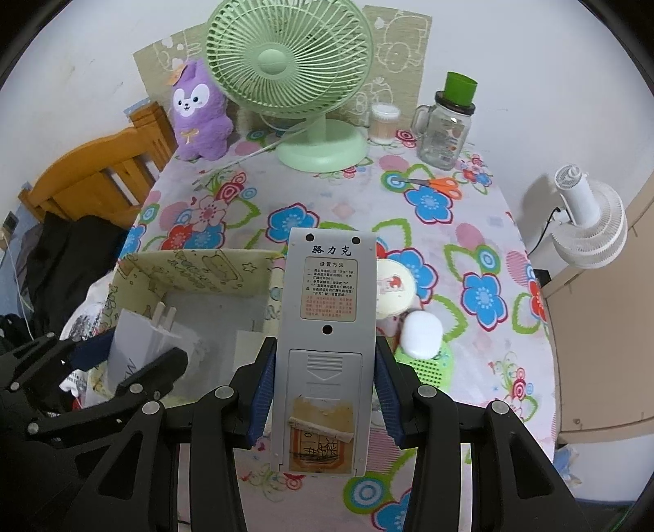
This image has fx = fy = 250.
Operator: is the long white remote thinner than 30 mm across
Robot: no
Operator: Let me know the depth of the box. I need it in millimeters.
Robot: 277 mm
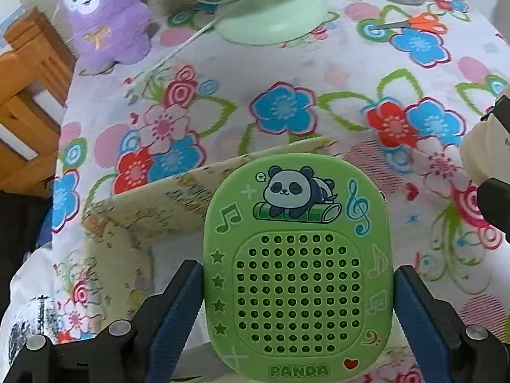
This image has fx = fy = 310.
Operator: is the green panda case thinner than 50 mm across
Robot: no
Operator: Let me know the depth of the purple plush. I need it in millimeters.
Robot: 338 mm
